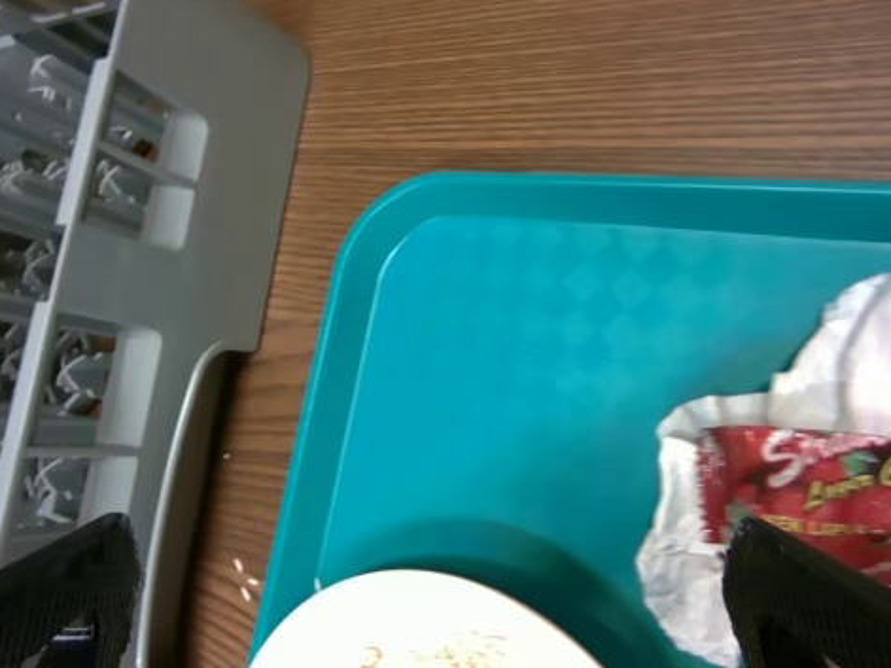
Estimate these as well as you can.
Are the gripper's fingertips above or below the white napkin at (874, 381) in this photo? Below
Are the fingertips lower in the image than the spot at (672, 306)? Yes
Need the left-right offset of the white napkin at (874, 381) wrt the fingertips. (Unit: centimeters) Right: 12.5 cm
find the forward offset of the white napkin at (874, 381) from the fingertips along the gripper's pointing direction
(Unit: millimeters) 79 mm
